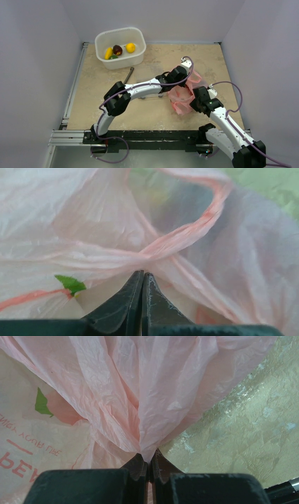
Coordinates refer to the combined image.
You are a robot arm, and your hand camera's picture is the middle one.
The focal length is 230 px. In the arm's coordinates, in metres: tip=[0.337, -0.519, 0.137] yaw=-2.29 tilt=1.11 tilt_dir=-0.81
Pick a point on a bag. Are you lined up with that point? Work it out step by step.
Bag: at (87, 221)
Going straight down, the gripper lands at: (128, 287)
Gap right in the picture ≈ -0.051 m
Gap up in the picture ≈ 0.070 m
Picture right, in the arm's axes = (cos(yaw), sin(yaw)) = (cos(-2.29), sin(-2.29)) = (-0.659, -0.752)
Picture up, in the arm's axes = (-sin(yaw), cos(yaw)) = (0.752, -0.659)
Move = gap right × picture right + gap up × picture up = -0.051 × (-0.659, -0.752) + 0.070 × (0.752, -0.659) = (0.086, -0.008) m
Goal = tip + move = (0.337, -0.519) + (0.086, -0.008) = (0.423, -0.527) m
Distance to move = √(0.086² + (-0.008)²) = 0.086 m
Lined up (within 0.02 m)? 0.086 ≥ 0.02, so no
